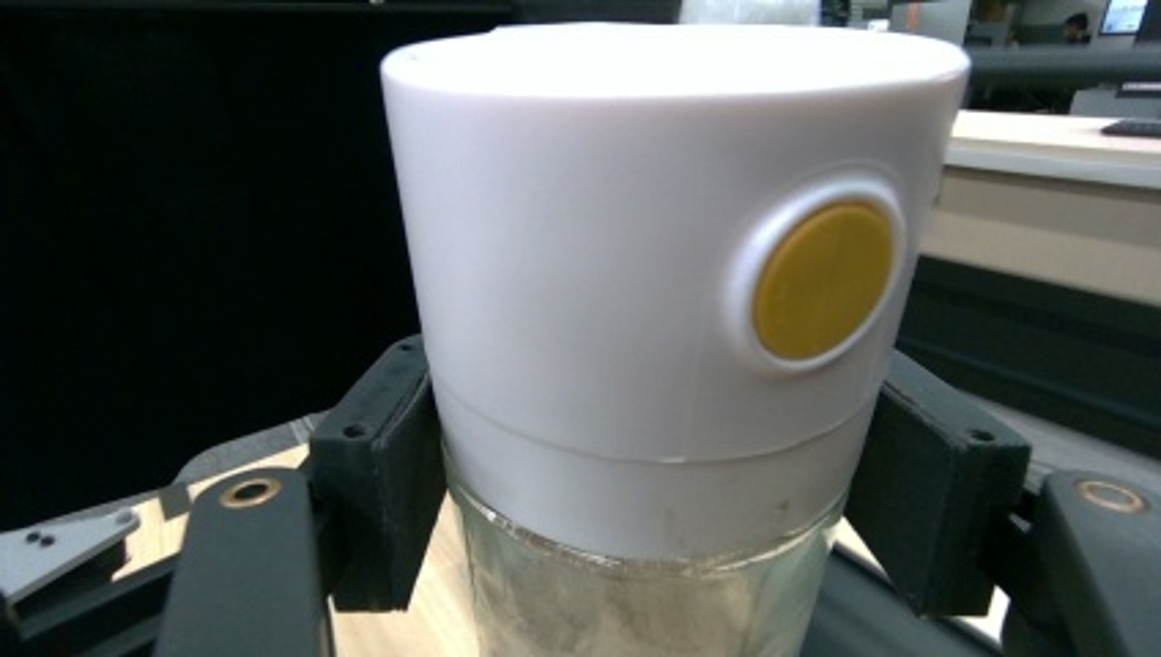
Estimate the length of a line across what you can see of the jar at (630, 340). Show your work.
Physical span ≈ 5.4 cm
Endpoints: (425, 340), (894, 340)
Span in the image = 894 − 425 = 469 px
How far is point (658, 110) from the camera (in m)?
0.046
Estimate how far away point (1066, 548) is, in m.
0.061
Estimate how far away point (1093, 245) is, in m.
1.280
